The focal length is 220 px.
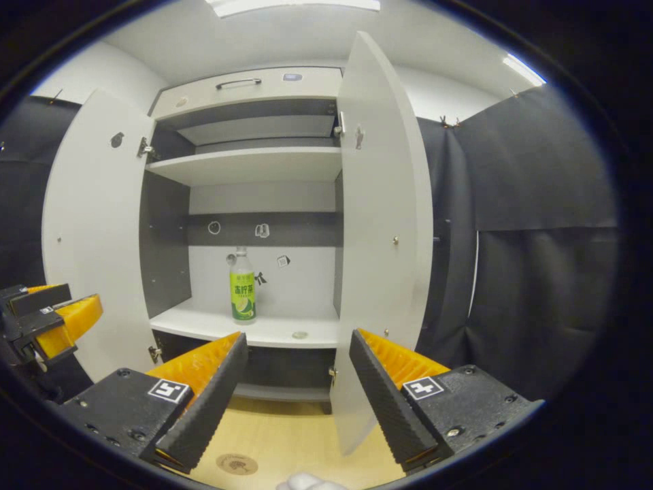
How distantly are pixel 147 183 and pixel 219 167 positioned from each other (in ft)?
0.64

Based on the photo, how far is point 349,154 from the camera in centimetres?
34.8

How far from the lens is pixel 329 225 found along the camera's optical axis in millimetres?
648

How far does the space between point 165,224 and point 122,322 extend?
326 mm

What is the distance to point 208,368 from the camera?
0.08 meters

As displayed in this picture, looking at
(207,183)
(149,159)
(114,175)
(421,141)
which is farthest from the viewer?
(207,183)

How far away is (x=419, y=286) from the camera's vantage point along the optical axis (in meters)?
0.15

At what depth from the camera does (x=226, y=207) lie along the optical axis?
2.023 ft

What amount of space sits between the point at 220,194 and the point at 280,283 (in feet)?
1.23

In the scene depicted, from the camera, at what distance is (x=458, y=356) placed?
91.9 centimetres

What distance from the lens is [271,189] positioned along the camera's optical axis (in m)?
0.62

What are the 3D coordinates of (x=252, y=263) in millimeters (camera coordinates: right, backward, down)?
(-227, -636, 63)

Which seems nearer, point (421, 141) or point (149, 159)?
point (421, 141)

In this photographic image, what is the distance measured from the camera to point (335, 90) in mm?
379

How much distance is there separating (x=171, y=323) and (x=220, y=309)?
16.7 cm

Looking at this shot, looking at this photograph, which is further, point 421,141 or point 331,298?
point 331,298

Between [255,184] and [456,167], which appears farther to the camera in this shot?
[456,167]

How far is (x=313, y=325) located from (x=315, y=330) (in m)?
0.03

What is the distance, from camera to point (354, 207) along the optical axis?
33.8 cm

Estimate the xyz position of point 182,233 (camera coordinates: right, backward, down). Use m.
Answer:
(-0.440, -0.566, -0.043)

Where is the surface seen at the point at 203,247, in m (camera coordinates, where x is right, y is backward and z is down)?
(-0.393, -0.617, 0.007)

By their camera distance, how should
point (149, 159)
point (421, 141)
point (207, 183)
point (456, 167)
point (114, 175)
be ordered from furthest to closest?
point (456, 167)
point (207, 183)
point (149, 159)
point (114, 175)
point (421, 141)

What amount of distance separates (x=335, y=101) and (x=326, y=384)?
84.2 centimetres
